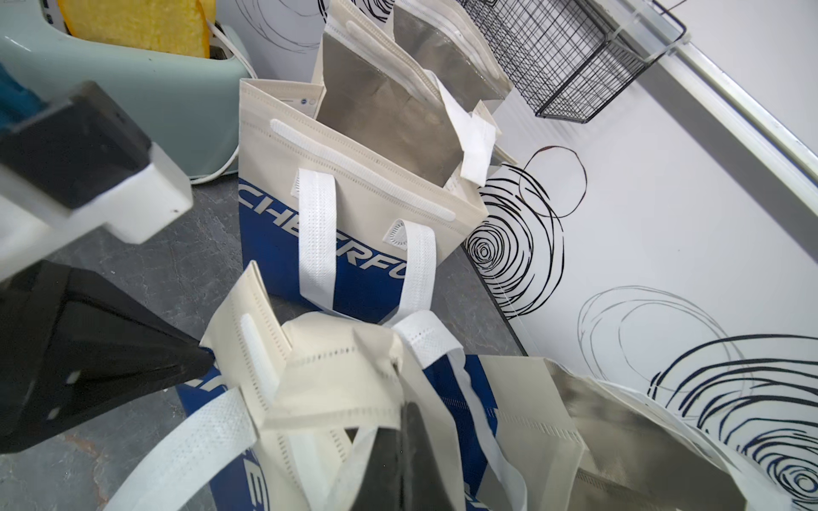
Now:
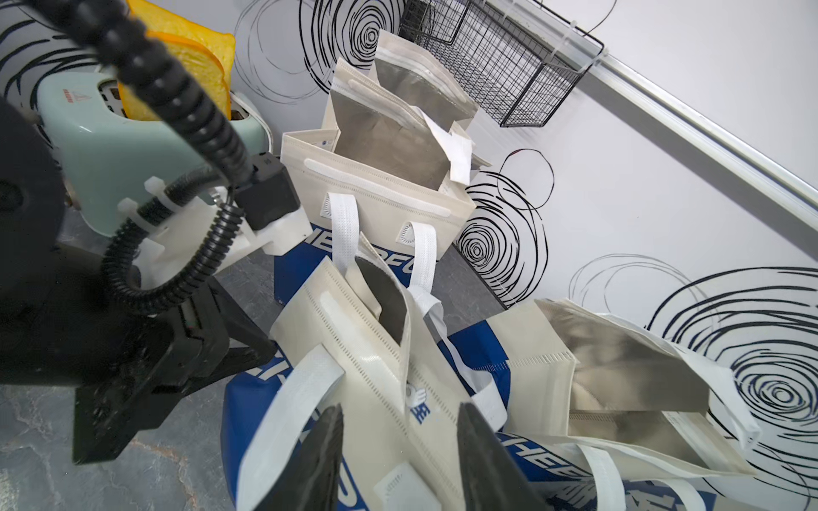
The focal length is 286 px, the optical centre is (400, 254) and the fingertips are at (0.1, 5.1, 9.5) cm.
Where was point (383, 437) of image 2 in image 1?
out of view
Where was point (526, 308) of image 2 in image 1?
[529, 361]
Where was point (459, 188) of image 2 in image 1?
[471, 186]
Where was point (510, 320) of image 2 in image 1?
[507, 367]
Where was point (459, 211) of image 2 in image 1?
[466, 217]
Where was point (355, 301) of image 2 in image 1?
[281, 341]
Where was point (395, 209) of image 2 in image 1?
[385, 202]
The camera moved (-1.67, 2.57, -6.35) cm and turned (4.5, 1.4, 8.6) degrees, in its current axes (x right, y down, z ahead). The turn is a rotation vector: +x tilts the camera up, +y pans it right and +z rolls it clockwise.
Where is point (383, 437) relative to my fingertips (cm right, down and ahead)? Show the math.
Match in image 1: out of view, so can't triangulate
Estimated depth ≈ 16.5 cm
Right of the camera ≈ -1.0 cm
Down from the camera ≈ 9.8 cm
Offset = (right, down, depth) − fingertips = (-1.0, 9.8, 16.5) − (0.1, 5.1, 9.5) = (-1.1, 4.7, 7.0) cm
Between the fingers? no
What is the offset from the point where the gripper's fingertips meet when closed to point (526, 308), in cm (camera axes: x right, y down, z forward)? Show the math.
Match in image 1: (529, 361)
Lens distortion: small
Corrected for the turn = (529, 361) rotated by (-4.5, -1.4, -8.6) degrees = (541, 365)
Disparity in y = 365 − 308 = 57 px
Pixels from centre = 365 − 254 = 111 px
Depth = (focal length × move down − pixels from centre × move ahead) / disparity = (286 × 2.57 − 111 × (-6.35)) / 57 = (735.02 − (-704.85)) / 57 = 1439.87 / 57 = 25.3 cm
Right of the camera ≈ 11.1 cm
Down from the camera ≈ 4.4 cm
Offset = (right, down, depth) − fingertips = (11.1, 4.4, 25.3) − (0.1, 5.1, 9.5) = (11.0, -0.7, 15.8) cm
Between the fingers? no
